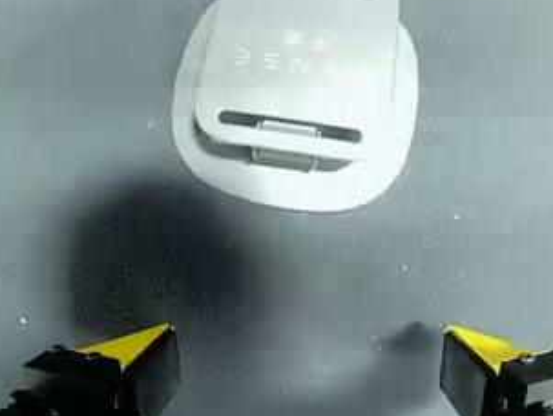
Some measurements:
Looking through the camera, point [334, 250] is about 12.6 cm away.
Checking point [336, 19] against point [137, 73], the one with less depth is point [336, 19].
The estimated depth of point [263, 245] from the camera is 12.7 cm.
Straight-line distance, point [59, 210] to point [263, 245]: 7.9 cm.
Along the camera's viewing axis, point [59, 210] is 13.0 cm out.
